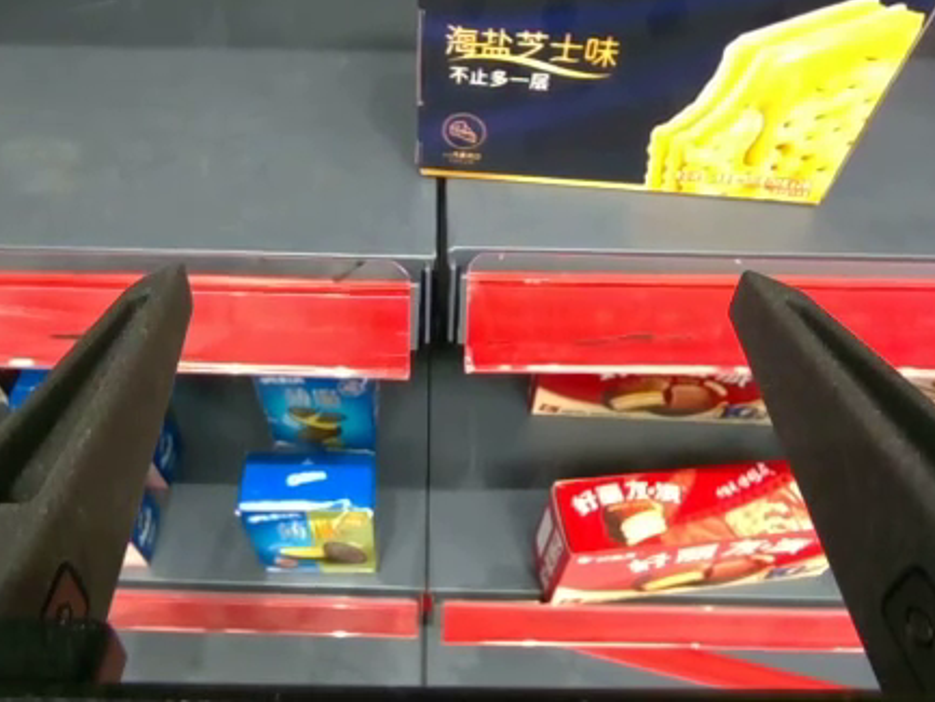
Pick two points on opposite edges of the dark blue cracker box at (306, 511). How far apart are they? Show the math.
Actual size ≈ 9.5 cm
Opposite edges: (238, 511), (372, 511)
Size in pixels = 372 − 238 = 134 px
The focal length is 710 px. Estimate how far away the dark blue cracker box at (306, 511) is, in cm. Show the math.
Depth = focal length × actual size ÷ size in pixels = 710 × 9.5 ÷ 134 = 50.3 cm
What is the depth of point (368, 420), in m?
0.61
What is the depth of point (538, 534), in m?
0.57
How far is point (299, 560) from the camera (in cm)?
57.5
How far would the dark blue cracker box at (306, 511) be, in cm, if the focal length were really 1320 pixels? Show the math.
Depth = focal length × actual size ÷ size in pixels = 1320 × 9.5 ÷ 134 = 93.6 cm
